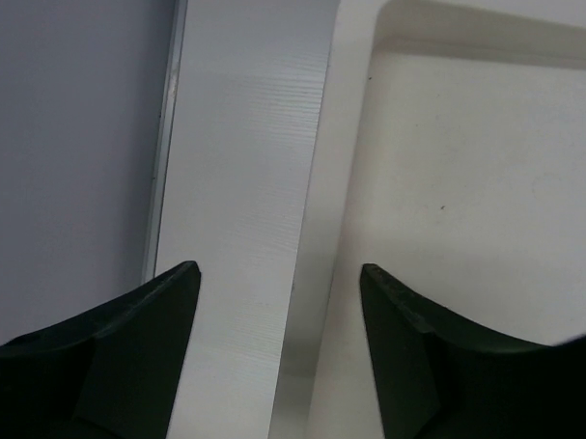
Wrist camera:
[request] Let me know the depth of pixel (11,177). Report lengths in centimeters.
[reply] 27.9 cm.
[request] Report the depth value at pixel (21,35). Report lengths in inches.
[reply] 10.5 in.
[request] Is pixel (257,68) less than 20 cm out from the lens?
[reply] no
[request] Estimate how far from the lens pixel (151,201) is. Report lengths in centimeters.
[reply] Roughly 45.7 cm from the viewpoint.
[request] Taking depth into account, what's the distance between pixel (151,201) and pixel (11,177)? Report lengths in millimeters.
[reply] About 182 mm apart.
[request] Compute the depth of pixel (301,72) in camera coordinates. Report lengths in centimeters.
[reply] 40.2 cm, roughly.
